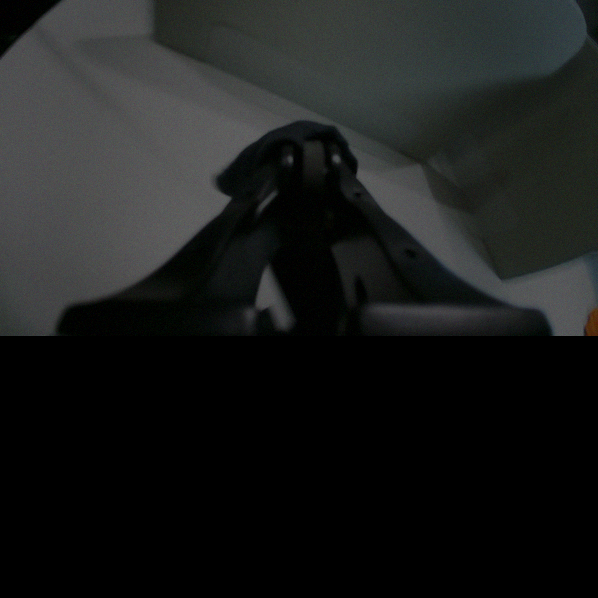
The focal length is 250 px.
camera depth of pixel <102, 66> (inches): 16.9
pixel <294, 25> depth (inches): 18.9
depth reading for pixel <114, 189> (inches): 13.0
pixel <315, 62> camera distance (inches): 21.0
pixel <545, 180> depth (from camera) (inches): 23.4
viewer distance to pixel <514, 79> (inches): 21.4
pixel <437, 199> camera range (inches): 26.6
